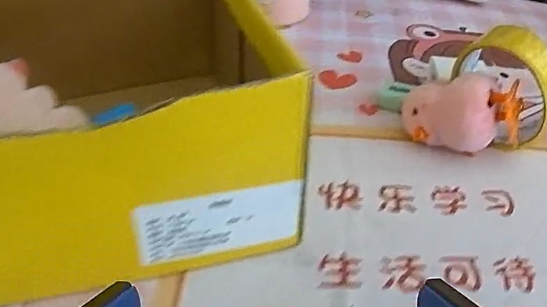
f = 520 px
### When shrinking the frame from the right edge only, which survives the crop longest, the pink plush toy or the pink plush duck?
The pink plush toy.

### Making a two-panel strip of the pink plush duck and the pink plush toy arranged as they are in the photo, which panel goes on the right, the pink plush toy or the pink plush duck?
The pink plush duck.

